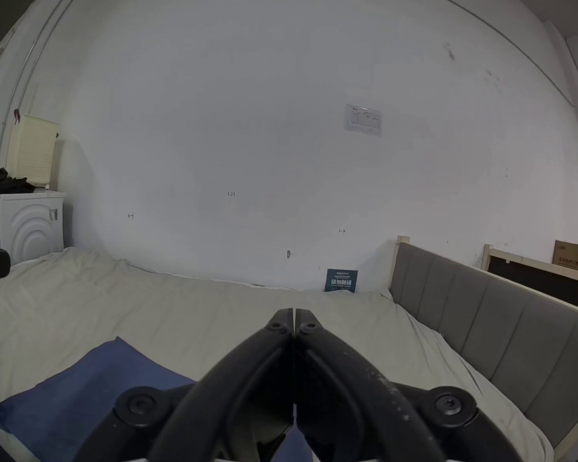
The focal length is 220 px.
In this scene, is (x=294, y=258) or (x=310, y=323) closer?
(x=310, y=323)

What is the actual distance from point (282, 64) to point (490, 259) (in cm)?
194.3

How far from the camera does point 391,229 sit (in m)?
1.194

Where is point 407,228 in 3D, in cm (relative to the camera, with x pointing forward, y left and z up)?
(119.5, -69.6, 0.8)

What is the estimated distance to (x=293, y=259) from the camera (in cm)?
120.0

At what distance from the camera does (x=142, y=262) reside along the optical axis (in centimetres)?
118.1

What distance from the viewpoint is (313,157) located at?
44.63 inches

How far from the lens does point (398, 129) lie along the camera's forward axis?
44.09 inches

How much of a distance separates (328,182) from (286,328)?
44.16 inches

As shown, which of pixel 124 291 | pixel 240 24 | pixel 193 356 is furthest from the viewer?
pixel 240 24

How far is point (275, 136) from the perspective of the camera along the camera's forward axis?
111.4 cm

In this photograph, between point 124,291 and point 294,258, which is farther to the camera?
point 294,258

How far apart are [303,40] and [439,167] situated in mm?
1172

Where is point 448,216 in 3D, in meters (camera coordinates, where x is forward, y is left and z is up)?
(1.194, -1.029, 0.074)

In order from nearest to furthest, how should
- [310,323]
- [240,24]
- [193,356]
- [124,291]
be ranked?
[310,323] < [193,356] < [124,291] < [240,24]

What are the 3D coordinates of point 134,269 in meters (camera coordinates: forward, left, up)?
(1.020, 0.841, -0.222)

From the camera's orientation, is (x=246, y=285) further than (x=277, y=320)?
Yes

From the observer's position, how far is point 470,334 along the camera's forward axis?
1.597 ft

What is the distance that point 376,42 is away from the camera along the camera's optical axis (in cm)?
103.0

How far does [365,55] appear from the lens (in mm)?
1046

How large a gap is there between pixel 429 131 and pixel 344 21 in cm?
94.4

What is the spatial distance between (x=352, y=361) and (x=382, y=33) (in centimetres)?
178.9

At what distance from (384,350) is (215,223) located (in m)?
0.987
